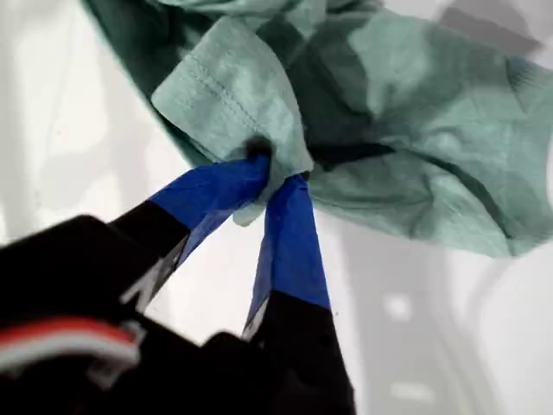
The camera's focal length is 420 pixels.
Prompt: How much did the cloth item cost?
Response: The photo can't show what it cost.

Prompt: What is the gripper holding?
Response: A piece of green fabric

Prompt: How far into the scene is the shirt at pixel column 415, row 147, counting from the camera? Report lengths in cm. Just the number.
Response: 22.7

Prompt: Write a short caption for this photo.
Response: A gripper with blue-tipped fingers pinches a crumpled green garment over a white surface.

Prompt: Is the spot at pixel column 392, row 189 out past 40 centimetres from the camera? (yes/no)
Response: no

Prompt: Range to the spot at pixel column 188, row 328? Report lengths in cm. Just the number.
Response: 36.0

